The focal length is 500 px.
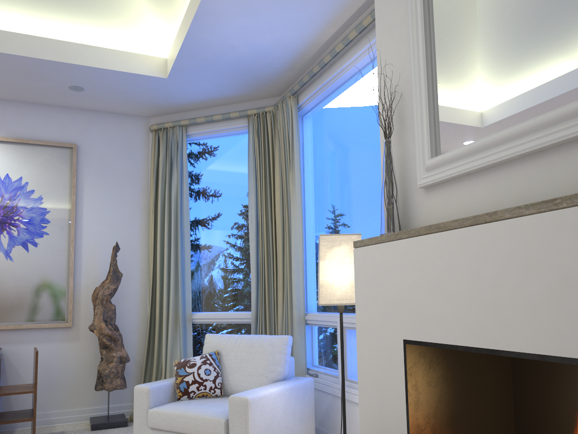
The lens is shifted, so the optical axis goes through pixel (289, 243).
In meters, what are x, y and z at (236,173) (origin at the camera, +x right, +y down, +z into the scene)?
(-0.43, -0.57, 4.08)

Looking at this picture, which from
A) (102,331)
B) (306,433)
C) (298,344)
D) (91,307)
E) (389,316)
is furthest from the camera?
(91,307)

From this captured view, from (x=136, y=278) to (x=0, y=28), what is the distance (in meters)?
2.01

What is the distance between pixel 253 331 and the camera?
12.3 ft

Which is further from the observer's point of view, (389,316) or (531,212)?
(389,316)

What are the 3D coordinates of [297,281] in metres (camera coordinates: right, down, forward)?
(0.06, 0.26, 3.45)

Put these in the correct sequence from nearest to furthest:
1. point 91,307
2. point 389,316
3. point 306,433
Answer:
point 389,316 → point 306,433 → point 91,307

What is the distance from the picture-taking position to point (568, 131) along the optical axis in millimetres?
1177

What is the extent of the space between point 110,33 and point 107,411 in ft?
9.27

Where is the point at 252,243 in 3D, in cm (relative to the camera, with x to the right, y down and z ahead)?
(-28, 0, 383)

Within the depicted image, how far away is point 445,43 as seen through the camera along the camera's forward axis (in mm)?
1607

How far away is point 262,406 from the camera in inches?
97.7

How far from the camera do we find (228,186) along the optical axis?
4095 millimetres

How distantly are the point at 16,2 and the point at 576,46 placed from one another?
331 cm

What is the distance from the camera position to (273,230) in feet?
12.4

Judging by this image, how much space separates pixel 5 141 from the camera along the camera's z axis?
386 centimetres

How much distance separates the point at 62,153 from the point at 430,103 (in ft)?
10.8

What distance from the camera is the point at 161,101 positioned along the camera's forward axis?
157 inches

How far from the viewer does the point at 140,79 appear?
3585 millimetres

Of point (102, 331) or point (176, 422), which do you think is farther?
point (102, 331)

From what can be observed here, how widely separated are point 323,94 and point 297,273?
1.23m

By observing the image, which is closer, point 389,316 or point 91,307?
point 389,316

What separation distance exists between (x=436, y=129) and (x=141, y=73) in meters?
2.54
